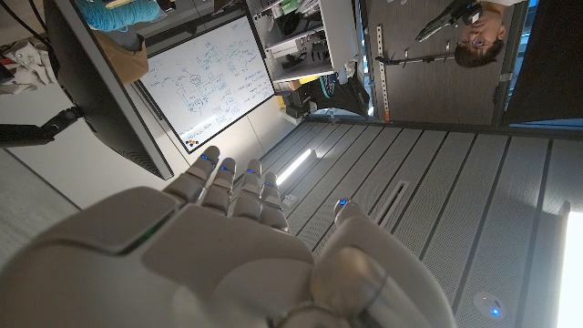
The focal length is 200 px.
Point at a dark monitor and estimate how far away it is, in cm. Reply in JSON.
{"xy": [110, 83], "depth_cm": 39.7}
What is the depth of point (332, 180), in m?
1.872
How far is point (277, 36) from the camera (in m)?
2.152
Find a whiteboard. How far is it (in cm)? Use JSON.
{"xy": [205, 73], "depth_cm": 181.9}
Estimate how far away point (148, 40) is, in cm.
153.5
